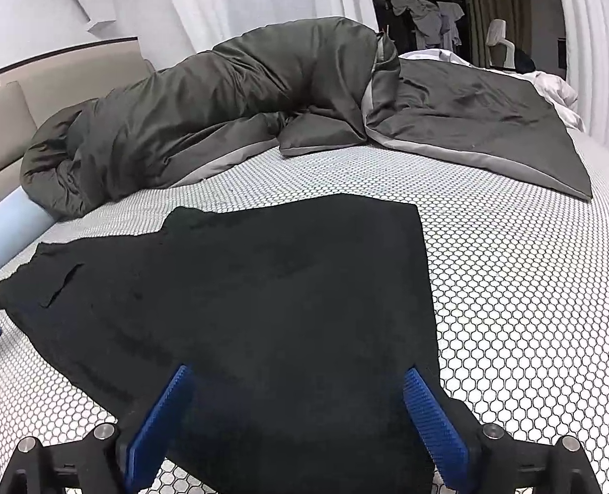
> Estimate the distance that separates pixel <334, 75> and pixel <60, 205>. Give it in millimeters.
749 millimeters.
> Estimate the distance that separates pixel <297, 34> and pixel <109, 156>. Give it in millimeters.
513 millimeters.
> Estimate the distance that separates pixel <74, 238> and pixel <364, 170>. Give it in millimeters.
623 millimeters.
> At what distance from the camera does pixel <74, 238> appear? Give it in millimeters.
551 millimeters.
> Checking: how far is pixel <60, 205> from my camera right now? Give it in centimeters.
62.8 centimeters.
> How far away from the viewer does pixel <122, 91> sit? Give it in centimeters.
57.4 centimeters.
